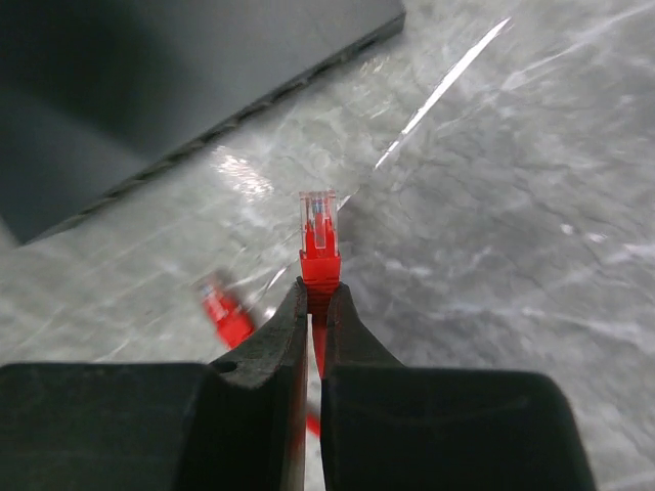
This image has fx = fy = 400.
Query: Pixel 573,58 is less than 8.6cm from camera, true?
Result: no
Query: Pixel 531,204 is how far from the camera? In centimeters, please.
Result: 14.6
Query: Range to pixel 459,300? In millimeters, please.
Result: 161
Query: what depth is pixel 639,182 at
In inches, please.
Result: 5.5
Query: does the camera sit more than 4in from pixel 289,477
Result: no
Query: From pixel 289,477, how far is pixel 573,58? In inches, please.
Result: 5.8
